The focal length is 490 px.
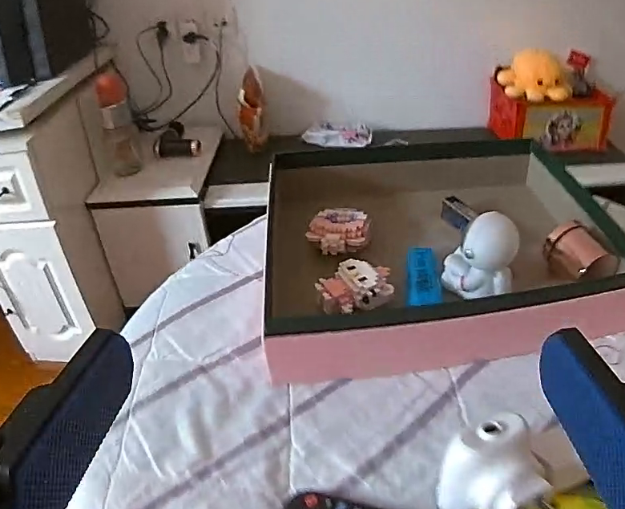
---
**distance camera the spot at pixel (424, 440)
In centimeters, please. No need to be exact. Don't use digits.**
Twenty-eight centimetres.

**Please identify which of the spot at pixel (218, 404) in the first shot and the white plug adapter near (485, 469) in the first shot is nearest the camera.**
The white plug adapter near (485, 469) in the first shot.

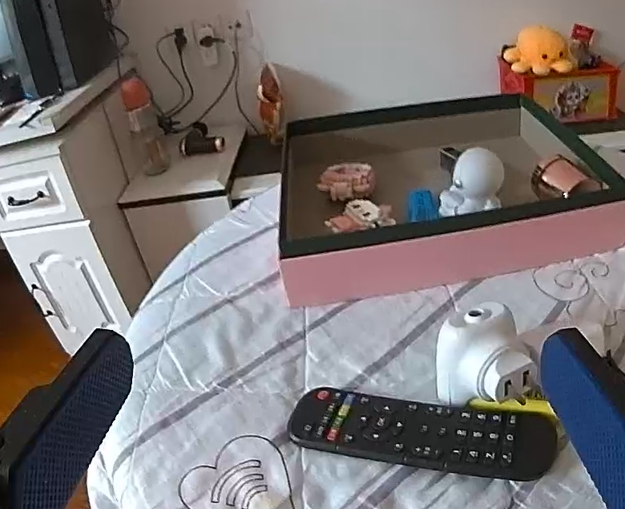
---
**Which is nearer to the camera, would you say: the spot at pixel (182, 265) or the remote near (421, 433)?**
The remote near (421, 433).

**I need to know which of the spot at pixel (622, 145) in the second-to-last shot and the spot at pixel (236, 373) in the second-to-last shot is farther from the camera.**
The spot at pixel (622, 145) in the second-to-last shot.

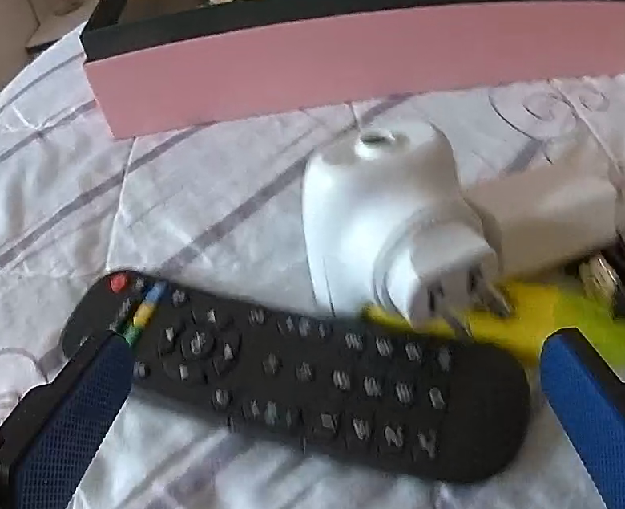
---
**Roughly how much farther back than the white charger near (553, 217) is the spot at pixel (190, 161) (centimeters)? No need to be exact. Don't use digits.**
Seven centimetres.

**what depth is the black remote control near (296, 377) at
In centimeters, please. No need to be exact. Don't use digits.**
Fourteen centimetres.

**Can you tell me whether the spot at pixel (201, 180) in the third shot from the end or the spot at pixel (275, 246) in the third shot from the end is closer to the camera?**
The spot at pixel (275, 246) in the third shot from the end.

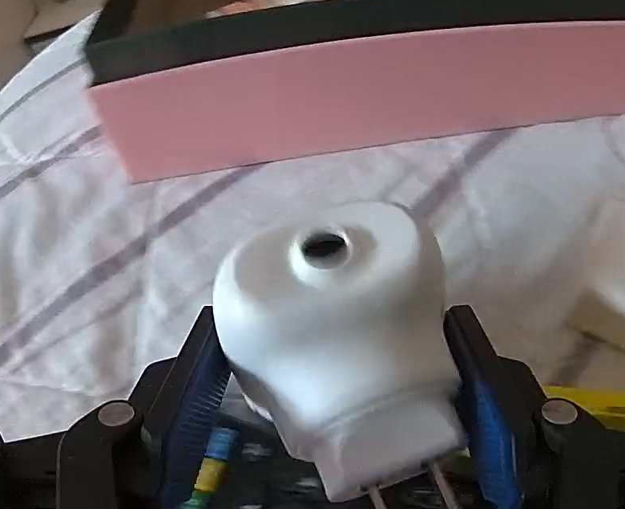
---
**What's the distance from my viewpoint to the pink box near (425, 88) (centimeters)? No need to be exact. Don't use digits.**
Fifteen centimetres.

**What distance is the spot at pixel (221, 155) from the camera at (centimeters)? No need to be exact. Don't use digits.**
Seventeen centimetres.

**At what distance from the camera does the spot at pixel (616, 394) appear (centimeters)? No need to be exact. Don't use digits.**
Ten centimetres.

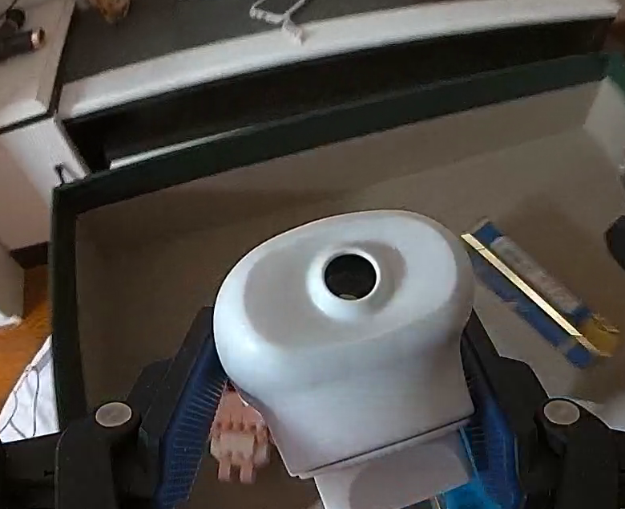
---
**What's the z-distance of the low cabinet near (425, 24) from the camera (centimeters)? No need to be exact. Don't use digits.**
Eighty-one centimetres.

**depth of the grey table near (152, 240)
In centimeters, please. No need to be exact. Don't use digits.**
Twenty-one centimetres.

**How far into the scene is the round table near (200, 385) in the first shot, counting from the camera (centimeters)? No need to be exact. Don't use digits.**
Thirty-two centimetres.

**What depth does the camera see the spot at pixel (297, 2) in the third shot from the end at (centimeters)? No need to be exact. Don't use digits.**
Eighteen centimetres.

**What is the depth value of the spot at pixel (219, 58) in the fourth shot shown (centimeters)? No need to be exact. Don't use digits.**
Fourteen centimetres.

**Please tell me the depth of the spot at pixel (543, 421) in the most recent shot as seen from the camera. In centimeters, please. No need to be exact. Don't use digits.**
Eight centimetres.

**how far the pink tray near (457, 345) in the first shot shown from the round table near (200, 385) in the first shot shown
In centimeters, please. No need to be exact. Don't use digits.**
Seventeen centimetres.

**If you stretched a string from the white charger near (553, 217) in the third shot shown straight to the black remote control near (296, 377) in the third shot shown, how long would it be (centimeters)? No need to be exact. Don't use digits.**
Nine centimetres.

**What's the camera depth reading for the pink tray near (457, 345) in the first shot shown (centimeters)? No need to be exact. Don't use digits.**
Thirty-one centimetres.

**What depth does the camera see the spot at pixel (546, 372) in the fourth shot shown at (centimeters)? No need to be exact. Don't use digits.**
Twelve centimetres.

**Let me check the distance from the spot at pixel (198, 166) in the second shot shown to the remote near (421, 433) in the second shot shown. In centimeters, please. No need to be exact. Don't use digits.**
One hundred eleven centimetres.

